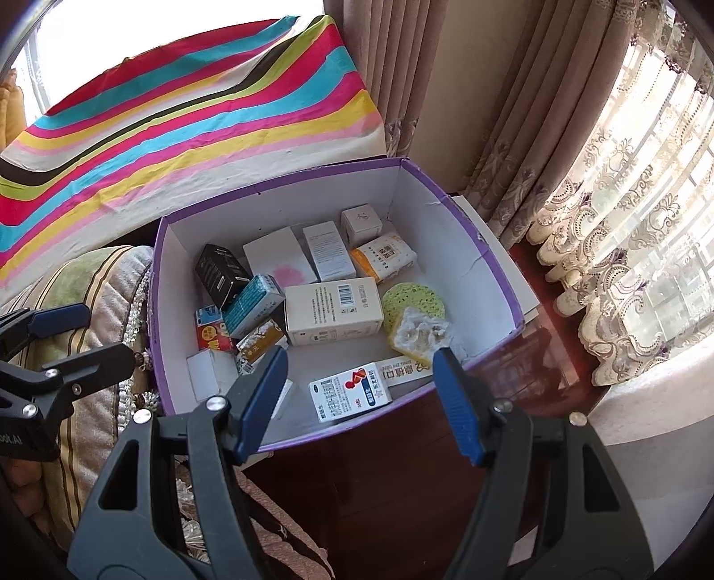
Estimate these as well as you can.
range to the teal box at (251,304):
25.2 centimeters
range to the black box at (221,272):
26.7 centimeters
range to the surface at (177,312):
23.1 centimeters
range to the striped cloth at (187,130):
33.5 centimeters
range to the purple cardboard box at (504,285):
23.9 centimeters
range to the surface at (367,64):
42.1 centimeters
viewer distance to the barcode at (345,295):
27.8 centimeters
